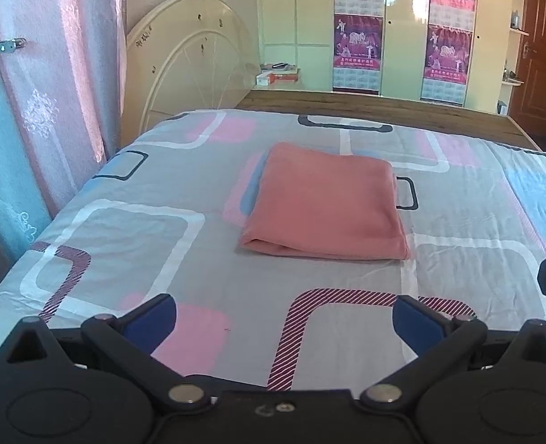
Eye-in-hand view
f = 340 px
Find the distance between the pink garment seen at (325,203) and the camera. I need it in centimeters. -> 55.4 cm
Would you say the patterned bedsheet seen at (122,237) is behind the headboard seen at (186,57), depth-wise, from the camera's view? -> no
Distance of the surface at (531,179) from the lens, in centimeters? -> 65.2 cm
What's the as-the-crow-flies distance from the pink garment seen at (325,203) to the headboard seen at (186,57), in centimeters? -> 118.6 cm
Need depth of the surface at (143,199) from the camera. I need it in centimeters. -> 62.7 cm
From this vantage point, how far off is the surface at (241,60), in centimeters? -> 206.5 cm
